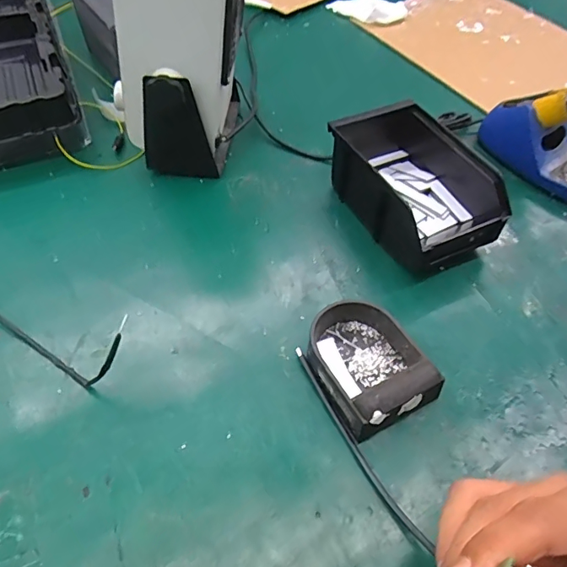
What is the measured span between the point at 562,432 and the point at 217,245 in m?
0.336

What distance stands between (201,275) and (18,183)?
0.258 metres

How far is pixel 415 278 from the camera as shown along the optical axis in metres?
0.450

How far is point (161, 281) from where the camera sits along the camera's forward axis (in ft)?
1.478

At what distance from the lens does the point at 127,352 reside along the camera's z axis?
40.4 centimetres

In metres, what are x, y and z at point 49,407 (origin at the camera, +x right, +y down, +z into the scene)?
(-0.182, 0.097, 0.373)

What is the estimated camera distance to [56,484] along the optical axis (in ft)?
1.105

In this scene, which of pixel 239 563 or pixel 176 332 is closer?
pixel 239 563

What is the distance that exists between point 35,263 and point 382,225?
1.092 ft

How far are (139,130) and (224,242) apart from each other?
149 millimetres

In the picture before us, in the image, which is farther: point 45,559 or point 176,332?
point 176,332

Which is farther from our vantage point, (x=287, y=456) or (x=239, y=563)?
(x=287, y=456)

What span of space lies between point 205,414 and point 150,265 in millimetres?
165

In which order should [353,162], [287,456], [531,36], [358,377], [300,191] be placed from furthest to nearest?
[531,36] → [300,191] → [353,162] → [358,377] → [287,456]

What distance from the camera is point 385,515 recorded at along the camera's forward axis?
1.065 feet

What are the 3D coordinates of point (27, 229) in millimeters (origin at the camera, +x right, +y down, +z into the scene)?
(-260, -54, 487)

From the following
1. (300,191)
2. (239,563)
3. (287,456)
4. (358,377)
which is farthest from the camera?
(300,191)

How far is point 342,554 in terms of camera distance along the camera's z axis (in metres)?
0.310

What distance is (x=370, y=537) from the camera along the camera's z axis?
0.317 m

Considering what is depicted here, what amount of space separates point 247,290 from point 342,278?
0.299 ft

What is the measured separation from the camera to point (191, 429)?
0.360 metres

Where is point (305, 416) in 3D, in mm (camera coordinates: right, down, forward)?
(16, 102, 368)

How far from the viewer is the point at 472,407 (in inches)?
14.76
